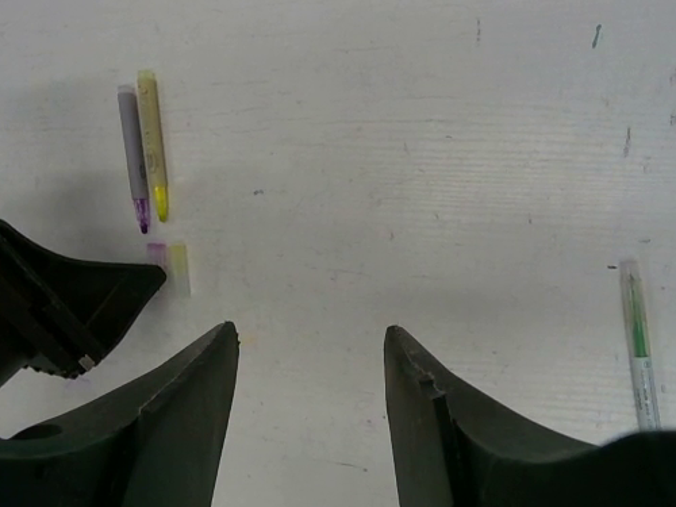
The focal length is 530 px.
Euclidean the spot at pixel column 465, row 406–the spot at pixel column 73, row 212 (cm): 40.0
the spot at pixel column 73, row 212 depth estimate (cm): 41.2
depth excess of the spot at pixel column 73, row 385 over the spot at pixel column 502, row 390 (cm): 10.6
